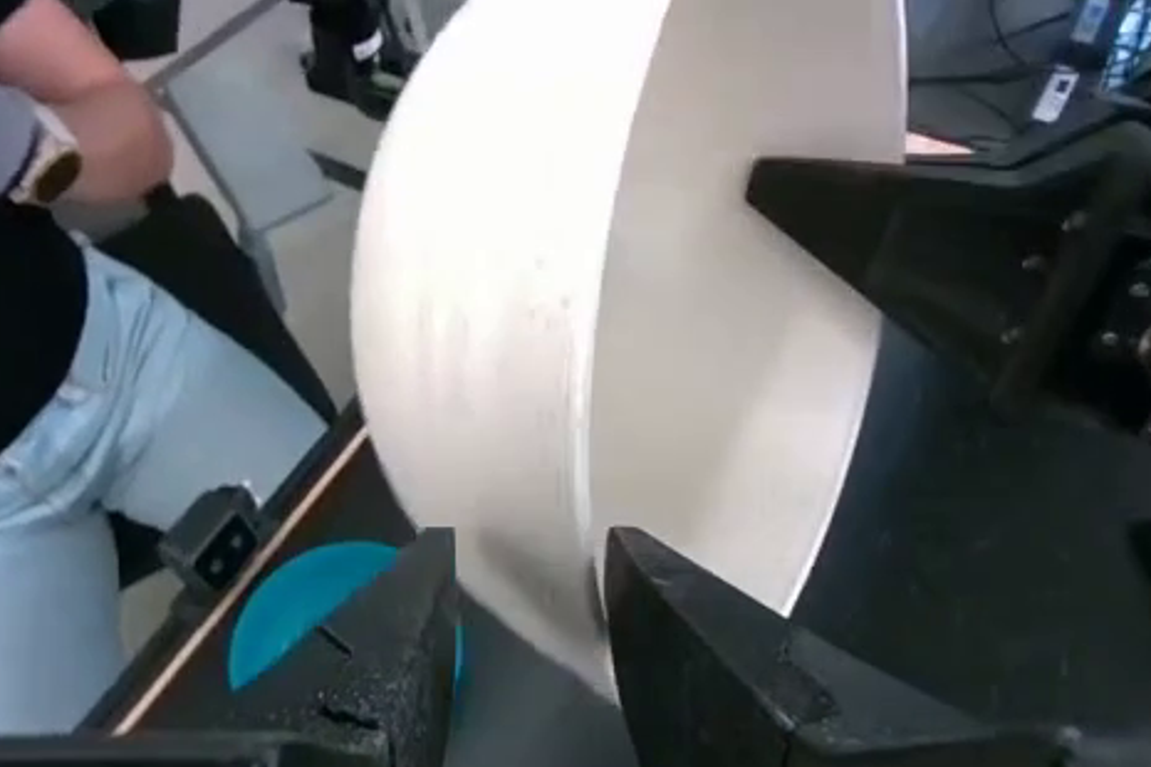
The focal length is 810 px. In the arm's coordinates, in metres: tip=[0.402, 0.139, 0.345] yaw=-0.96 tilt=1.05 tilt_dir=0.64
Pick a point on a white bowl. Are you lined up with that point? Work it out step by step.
White bowl: pixel (625, 317)
Going straight down, the gripper lands at: (550, 576)
Gap right in the image ≈ 0.026 m
Gap up in the image ≈ 0.098 m
Image right, in the arm's axes = (cos(yaw), sin(yaw)) = (cos(-0.96), sin(-0.96)) = (0.574, -0.819)
Image up, in the arm's axes = (-sin(yaw), cos(yaw)) = (0.819, 0.574)
Move = gap right × image right + gap up × image up = 0.026 × (0.574, -0.819) + 0.098 × (0.819, 0.574) = (0.095, 0.035) m
New position = tip + move = (0.402, 0.139) + (0.095, 0.035) = (0.497, 0.174) m
Length of the move = √(0.095² + 0.035²) = 0.101 m
Lined up (within 0.02 m)? 0.101 ≥ 0.02, so no
